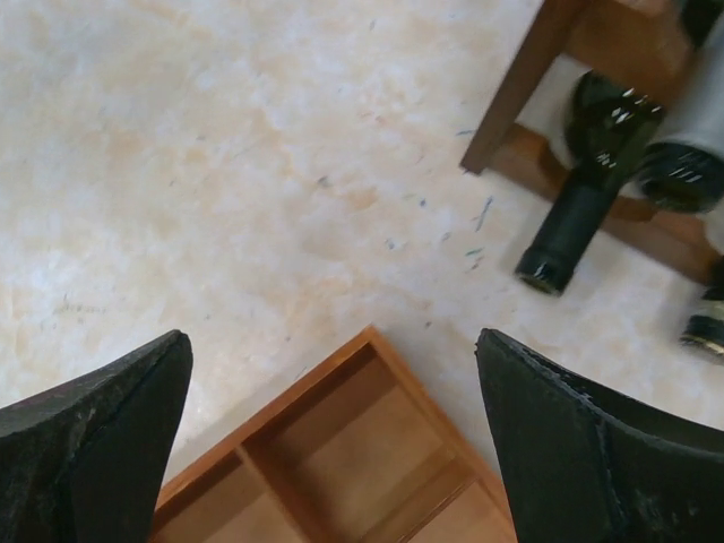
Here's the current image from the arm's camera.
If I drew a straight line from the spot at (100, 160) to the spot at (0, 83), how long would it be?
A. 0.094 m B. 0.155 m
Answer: A. 0.094 m
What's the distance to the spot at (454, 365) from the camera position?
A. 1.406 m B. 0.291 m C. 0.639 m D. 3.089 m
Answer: B. 0.291 m
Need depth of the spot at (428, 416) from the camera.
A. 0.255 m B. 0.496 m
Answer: A. 0.255 m
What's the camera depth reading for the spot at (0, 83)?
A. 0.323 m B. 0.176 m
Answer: A. 0.323 m
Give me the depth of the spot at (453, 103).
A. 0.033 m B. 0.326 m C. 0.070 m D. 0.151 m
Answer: B. 0.326 m
